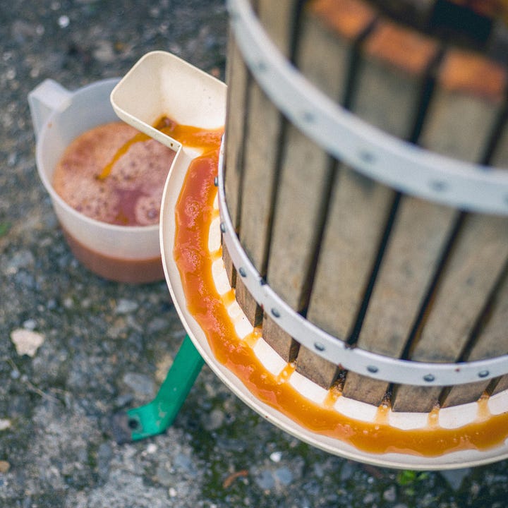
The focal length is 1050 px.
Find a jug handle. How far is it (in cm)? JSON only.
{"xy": [46, 102], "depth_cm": 119.2}
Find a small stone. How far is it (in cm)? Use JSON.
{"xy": [26, 341], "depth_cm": 118.4}
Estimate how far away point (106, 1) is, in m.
1.438
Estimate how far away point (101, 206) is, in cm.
118.6
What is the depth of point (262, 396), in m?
0.881
